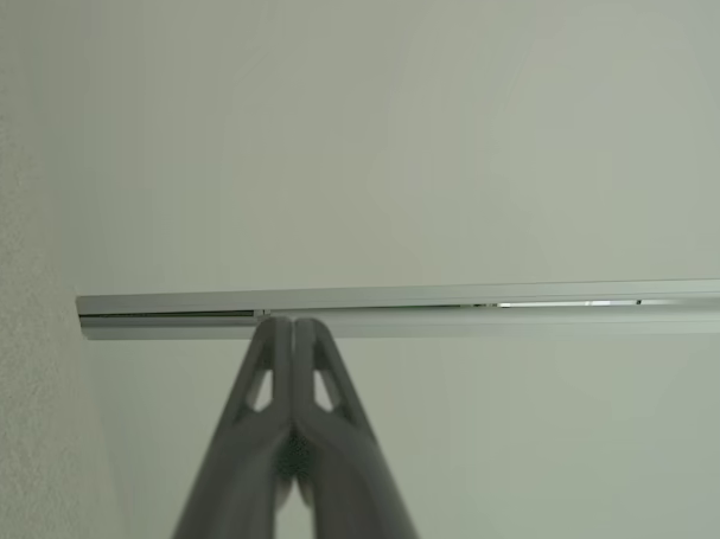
**Question:** How far away from the viewer does the point at 114,217 sit? Round it. Spell it out.
**Answer:** twenty-six inches

**Question:** What is the distance between the camera and the point at 485,104? Round it. Spell it out.
**Answer:** twenty-five inches

**Question:** Find the distance between the point at 709,476 and the camera. Round it. Spell it out.
**Answer:** thirty-two inches

